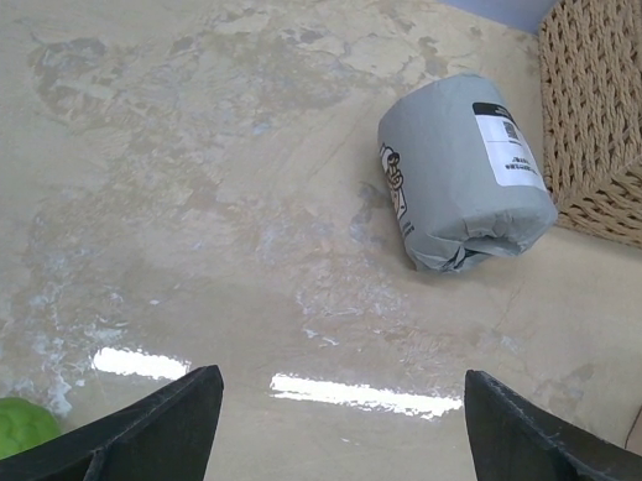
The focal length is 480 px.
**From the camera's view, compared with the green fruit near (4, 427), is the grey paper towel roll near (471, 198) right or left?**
Right

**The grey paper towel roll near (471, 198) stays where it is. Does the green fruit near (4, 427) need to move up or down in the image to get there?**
Up

